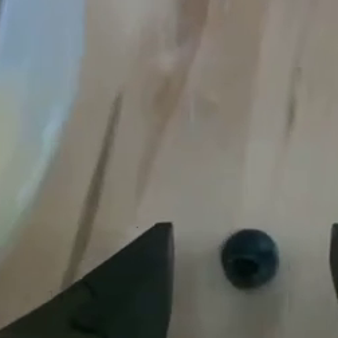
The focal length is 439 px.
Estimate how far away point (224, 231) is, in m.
0.125
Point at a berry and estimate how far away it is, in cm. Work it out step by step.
Location: (251, 258)
Edge pixels: (249, 230), (249, 290)
Span in the image = 290 - 230 = 60 px
Real span: about 1.6 cm
Depth = focal length * real span / span in the image = 439 * 1.6 / 60 = 11.7 cm
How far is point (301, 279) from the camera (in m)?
0.121
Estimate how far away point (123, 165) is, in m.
0.132
